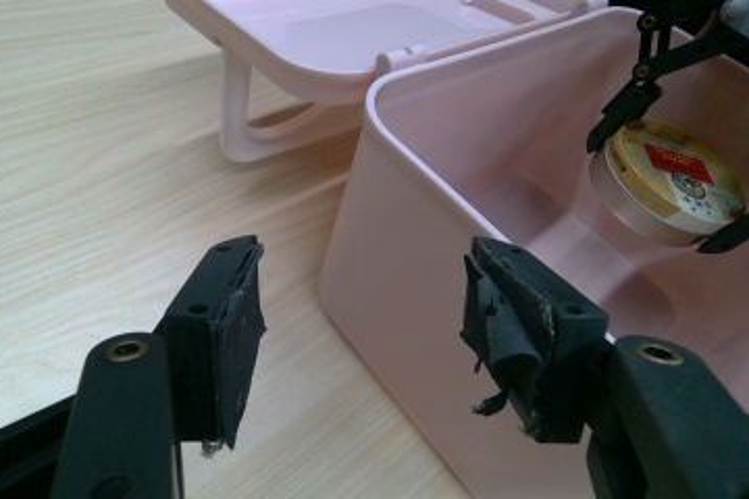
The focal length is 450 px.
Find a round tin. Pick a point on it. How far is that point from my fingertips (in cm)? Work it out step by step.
Where the fingertips would meet: pixel (367, 275), depth ≈ 11.2 cm
Round tin: pixel (668, 186), depth ≈ 22.0 cm
Ahead = object depth - fingertip depth = 22.0 - 11.2 = 10.8 cm
Right of the fingertips ≈ 15.9 cm
Down from the fingertips ≈ -3.7 cm
Straight-line distance = sqrt(ahead^2 + right^2 + down^2) = sqrt(10.8^2 + 15.9^2 + (-3.7)^2) = 19.6 cm
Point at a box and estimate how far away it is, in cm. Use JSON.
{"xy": [471, 159], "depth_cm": 27.1}
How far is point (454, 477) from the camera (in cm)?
20.7
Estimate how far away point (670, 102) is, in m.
0.253
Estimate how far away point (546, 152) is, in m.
0.315
